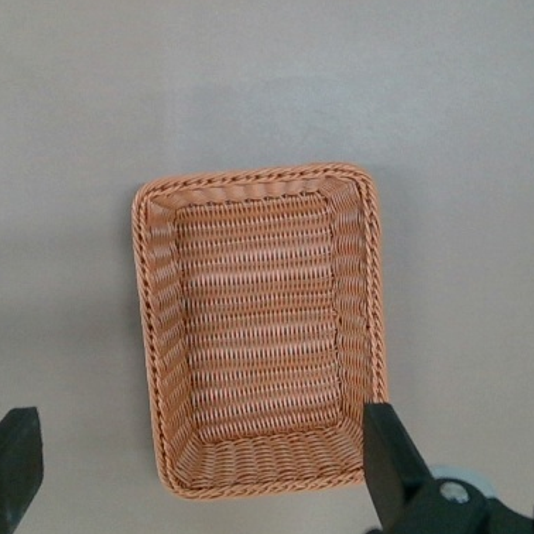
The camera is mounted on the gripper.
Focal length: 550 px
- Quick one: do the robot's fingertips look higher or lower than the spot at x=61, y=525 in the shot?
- higher
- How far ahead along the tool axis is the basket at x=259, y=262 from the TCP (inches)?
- 17.0 inches
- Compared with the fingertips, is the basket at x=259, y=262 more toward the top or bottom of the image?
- top
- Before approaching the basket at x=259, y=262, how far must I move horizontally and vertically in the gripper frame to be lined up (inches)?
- right: 1.4 inches, down: 1.6 inches
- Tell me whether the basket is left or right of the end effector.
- right
